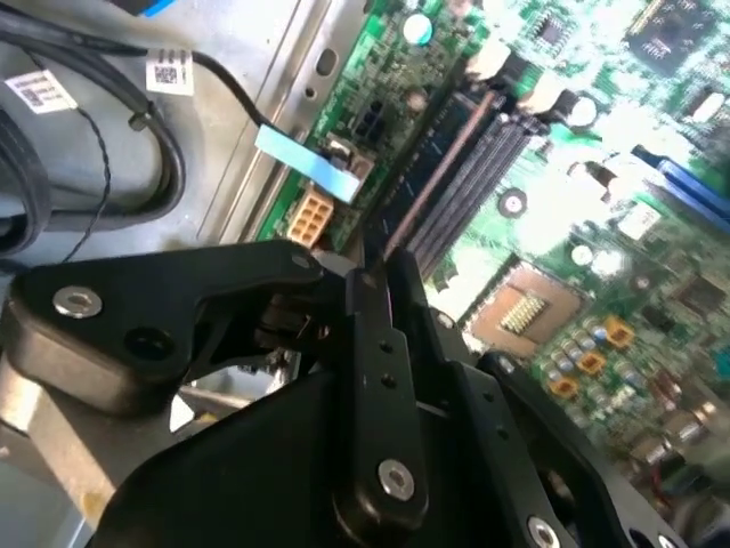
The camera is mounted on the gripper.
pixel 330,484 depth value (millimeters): 66
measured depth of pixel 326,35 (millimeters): 151
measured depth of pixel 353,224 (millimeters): 170
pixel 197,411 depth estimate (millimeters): 219
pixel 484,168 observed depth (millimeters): 161
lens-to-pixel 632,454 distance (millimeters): 254
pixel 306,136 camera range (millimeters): 165
